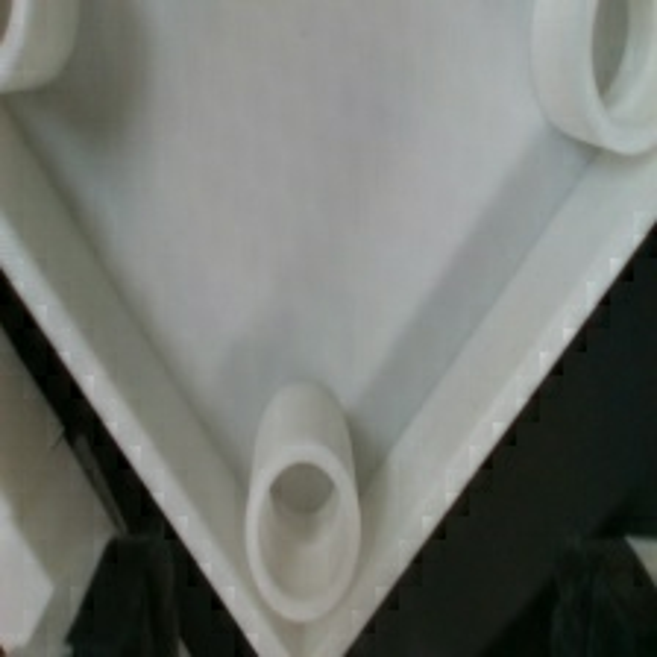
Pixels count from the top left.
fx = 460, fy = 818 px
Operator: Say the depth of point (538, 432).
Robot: 6.2 in
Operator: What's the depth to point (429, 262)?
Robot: 5.7 in
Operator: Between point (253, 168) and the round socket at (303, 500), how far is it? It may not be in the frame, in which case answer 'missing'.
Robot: 2.6 in
